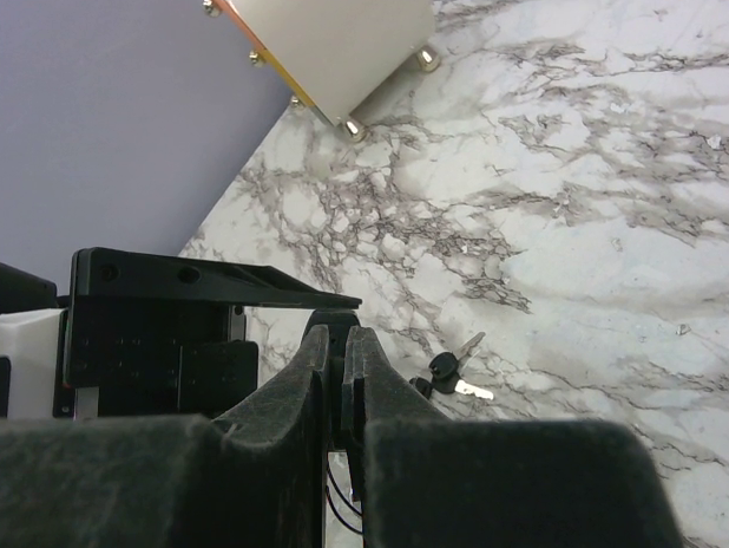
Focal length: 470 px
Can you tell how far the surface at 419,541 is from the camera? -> Approximately 2.9 centimetres
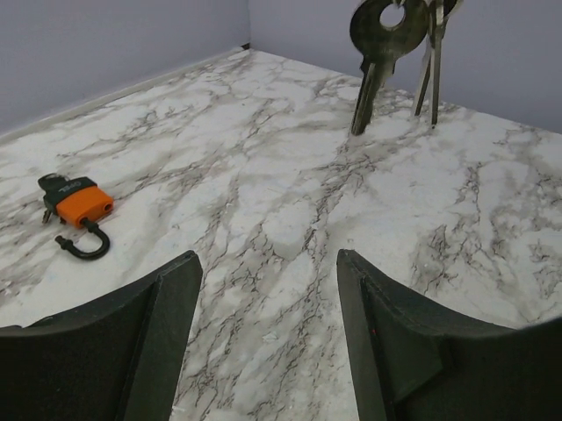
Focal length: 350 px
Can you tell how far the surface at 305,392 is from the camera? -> Approximately 22.3 centimetres
